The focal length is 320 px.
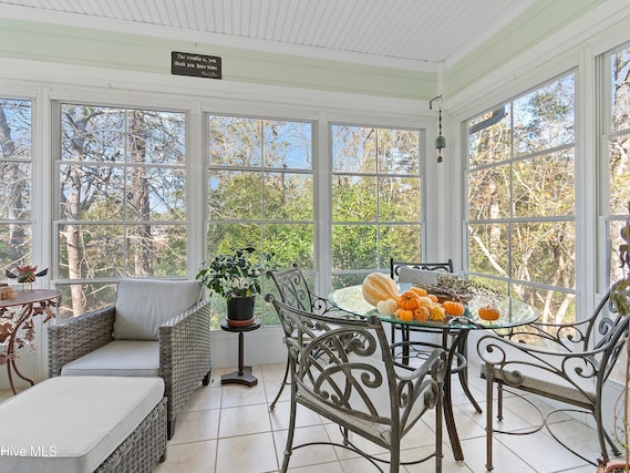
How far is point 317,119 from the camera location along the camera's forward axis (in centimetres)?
302

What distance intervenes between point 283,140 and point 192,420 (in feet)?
7.67

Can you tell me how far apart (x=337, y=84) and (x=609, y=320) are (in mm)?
2642

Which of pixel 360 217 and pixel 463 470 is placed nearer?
pixel 463 470

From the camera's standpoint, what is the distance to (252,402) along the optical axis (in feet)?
7.39

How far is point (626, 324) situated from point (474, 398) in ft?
4.08

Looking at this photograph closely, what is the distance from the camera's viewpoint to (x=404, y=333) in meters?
2.72

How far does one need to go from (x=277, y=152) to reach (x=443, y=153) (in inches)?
66.6

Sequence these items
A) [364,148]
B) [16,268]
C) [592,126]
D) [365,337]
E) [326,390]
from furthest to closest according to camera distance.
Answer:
1. [364,148]
2. [16,268]
3. [592,126]
4. [326,390]
5. [365,337]

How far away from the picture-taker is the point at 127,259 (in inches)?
106

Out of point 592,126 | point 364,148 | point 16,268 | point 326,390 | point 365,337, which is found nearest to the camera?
point 365,337

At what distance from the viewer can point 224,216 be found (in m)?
2.85

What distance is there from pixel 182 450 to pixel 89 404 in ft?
2.19

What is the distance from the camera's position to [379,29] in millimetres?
2695

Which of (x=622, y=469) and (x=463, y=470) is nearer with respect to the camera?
(x=622, y=469)

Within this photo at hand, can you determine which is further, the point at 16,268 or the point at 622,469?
the point at 16,268

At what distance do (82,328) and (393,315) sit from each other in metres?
1.90

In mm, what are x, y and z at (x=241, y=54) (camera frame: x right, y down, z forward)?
(-645, -1597, 2816)

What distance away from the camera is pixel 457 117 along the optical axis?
317 centimetres

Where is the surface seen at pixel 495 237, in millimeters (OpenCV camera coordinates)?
(1548, 10, 2787)

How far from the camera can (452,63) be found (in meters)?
3.12

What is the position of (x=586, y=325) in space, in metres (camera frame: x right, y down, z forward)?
(1.75, 0.57, 2.10)

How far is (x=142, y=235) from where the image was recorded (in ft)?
8.89
